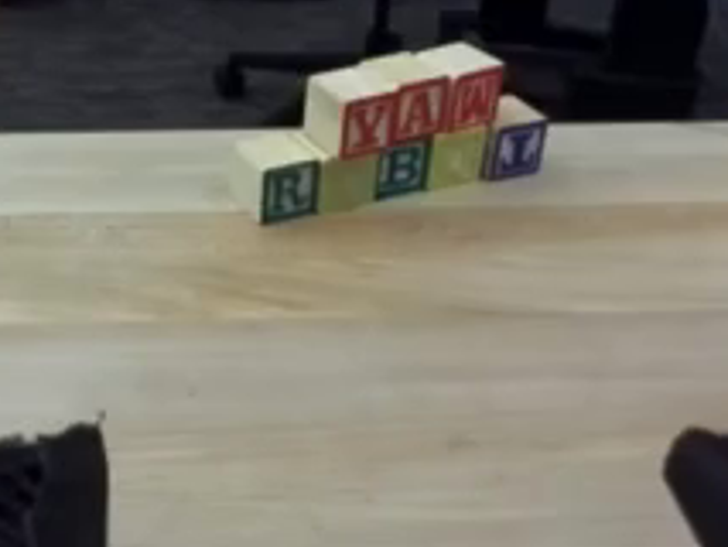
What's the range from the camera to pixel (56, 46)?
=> 3145 millimeters
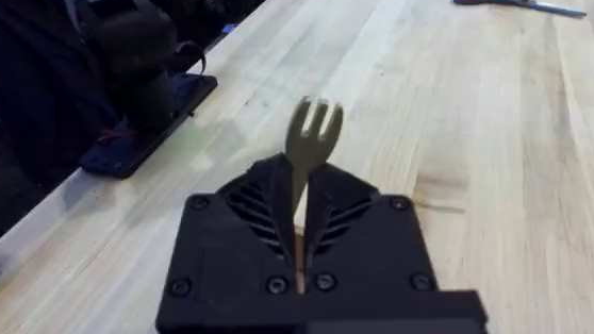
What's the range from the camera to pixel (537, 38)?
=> 539 millimeters
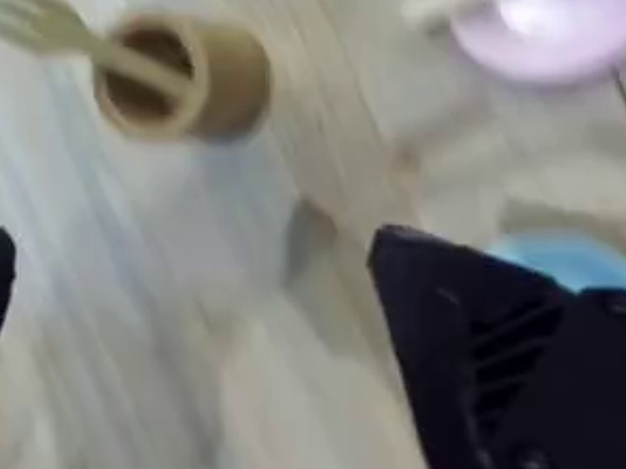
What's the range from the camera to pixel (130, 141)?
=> 390 millimeters
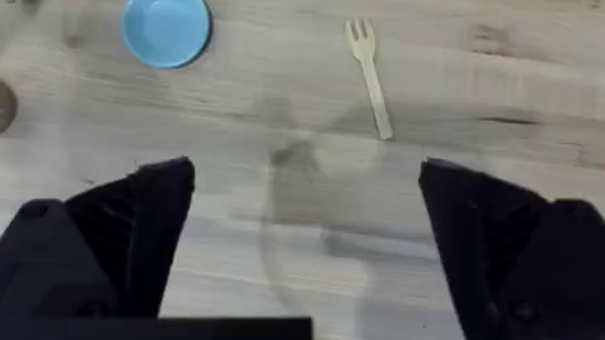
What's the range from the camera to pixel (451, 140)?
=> 461 millimeters
